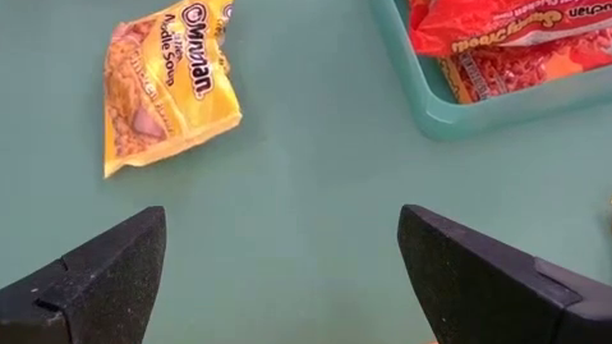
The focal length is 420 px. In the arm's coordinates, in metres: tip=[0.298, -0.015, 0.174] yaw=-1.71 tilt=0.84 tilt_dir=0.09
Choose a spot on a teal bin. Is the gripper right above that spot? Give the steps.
Teal bin: at (447, 120)
Where the gripper would land: (338, 309)
Offset right in the image ≈ 0.077 m
Offset up in the image ≈ 0.101 m
Image right, in the arm's axes = (cos(yaw), sin(yaw)) = (cos(-1.71), sin(-1.71)) = (-0.139, -0.990)
Image up, in the arm's axes = (-sin(yaw), cos(yaw)) = (0.990, -0.139)
Move = offset right × image right + offset up × image up = 0.077 × (-0.139, -0.990) + 0.101 × (0.990, -0.139) = (0.089, -0.090) m
Goal = tip + move = (0.298, -0.015) + (0.089, -0.090) = (0.387, -0.105) m
Distance to move = √(0.089² + (-0.090)²) = 0.127 m
Lined up (within 0.02 m)? 0.127 ≥ 0.02, so no
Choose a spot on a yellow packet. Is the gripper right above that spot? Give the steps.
Yellow packet: at (171, 102)
Where the gripper would land: (338, 309)
Offset right in the image ≈ -0.104 m
Offset up in the image ≈ 0.139 m
Image right, in the arm's axes = (cos(yaw), sin(yaw)) = (cos(-1.71), sin(-1.71)) = (-0.139, -0.990)
Image up, in the arm's axes = (-sin(yaw), cos(yaw)) = (0.990, -0.139)
Move = offset right × image right + offset up × image up = -0.104 × (-0.139, -0.990) + 0.139 × (0.990, -0.139) = (0.152, 0.084) m
Goal = tip + move = (0.298, -0.015) + (0.152, 0.084) = (0.450, 0.069) m
Distance to move = √(0.152² + 0.084²) = 0.174 m
Lined up (within 0.02 m)? 0.174 ≥ 0.02, so no
